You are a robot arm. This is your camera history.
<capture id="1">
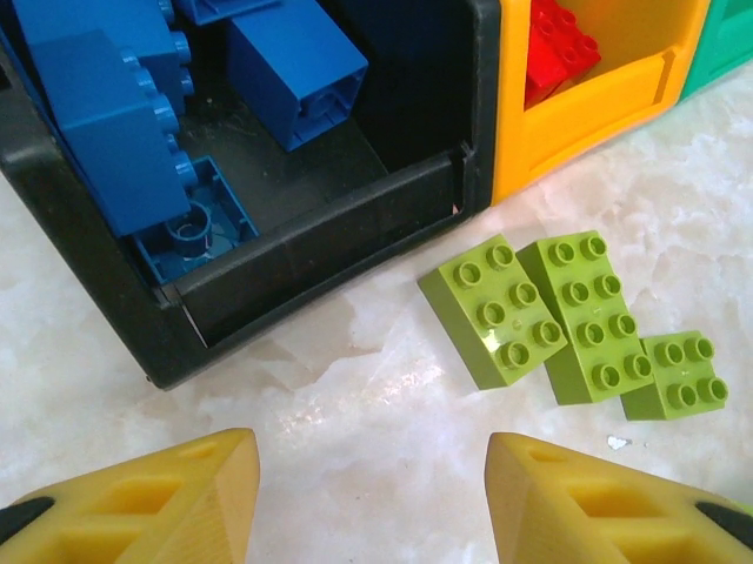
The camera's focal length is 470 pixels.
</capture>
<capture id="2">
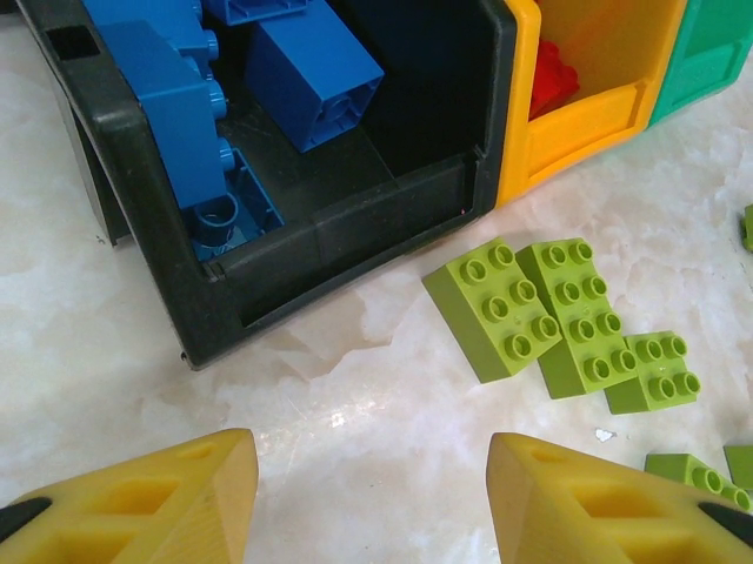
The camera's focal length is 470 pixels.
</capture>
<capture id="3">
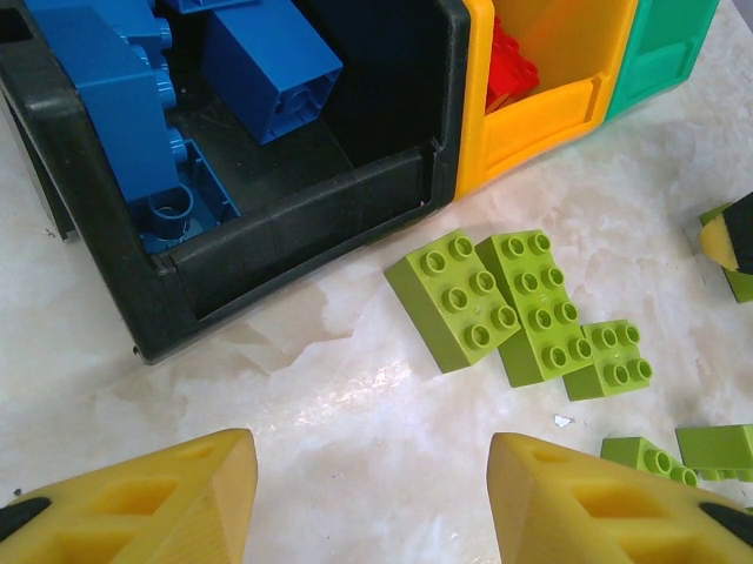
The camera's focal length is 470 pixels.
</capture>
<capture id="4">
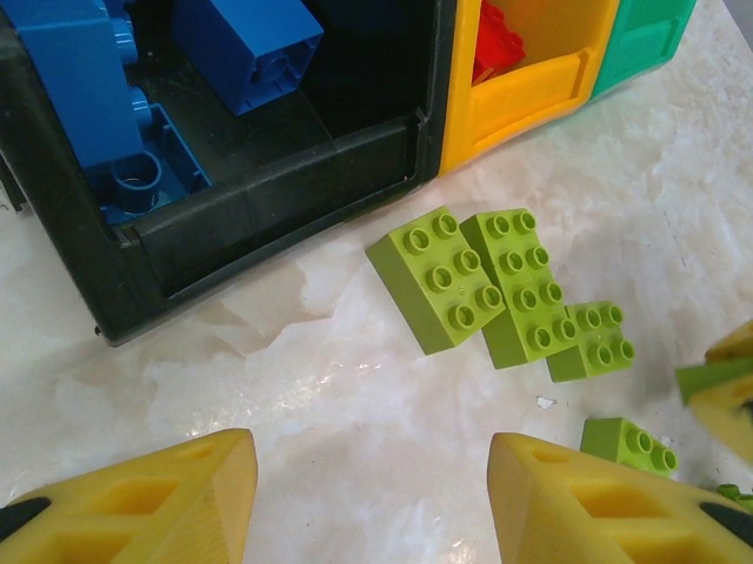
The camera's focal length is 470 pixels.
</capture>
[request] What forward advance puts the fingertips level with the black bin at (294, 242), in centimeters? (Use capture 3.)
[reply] 5.9cm from the fingertips.
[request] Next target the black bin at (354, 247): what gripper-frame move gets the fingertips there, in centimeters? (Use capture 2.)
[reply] 0.6cm left, 2.0cm up and 6.3cm forward, gripper frame.
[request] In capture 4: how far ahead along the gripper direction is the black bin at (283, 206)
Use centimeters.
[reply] Something like 5.7cm.
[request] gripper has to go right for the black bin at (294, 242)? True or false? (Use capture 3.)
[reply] False.
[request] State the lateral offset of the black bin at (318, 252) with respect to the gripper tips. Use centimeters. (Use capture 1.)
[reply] Approximately 1.5cm left.
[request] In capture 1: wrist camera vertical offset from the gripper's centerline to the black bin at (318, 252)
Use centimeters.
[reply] Estimate: 2.3cm up.
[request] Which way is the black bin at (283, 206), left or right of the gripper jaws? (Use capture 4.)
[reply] I'm going with left.
